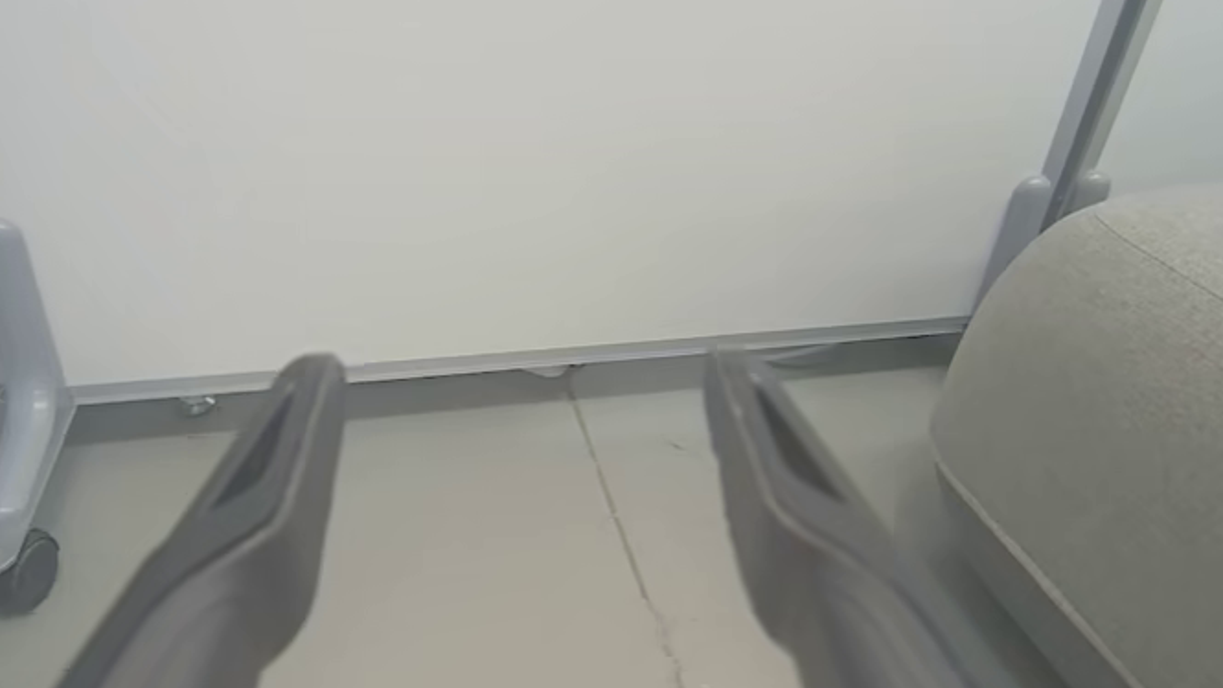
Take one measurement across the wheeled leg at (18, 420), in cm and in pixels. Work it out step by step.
Physical size ≈ 26.7 cm
Endpoints: (12, 611), (24, 243)
Size in the image = √((24 − 12)² + (611 − 243)²) = 368 px
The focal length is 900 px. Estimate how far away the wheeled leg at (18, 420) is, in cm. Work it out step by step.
Distance = focal length × physical size ÷ size in the image = 900 × 26.7 ÷ 368 = 65.3 cm
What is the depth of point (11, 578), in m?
0.623
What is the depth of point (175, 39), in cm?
63.1
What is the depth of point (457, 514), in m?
0.759
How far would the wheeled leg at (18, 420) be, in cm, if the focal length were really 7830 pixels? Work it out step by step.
Distance = focal length × physical size ÷ size in the image = 7830 × 26.7 ÷ 368 = 568.1 cm
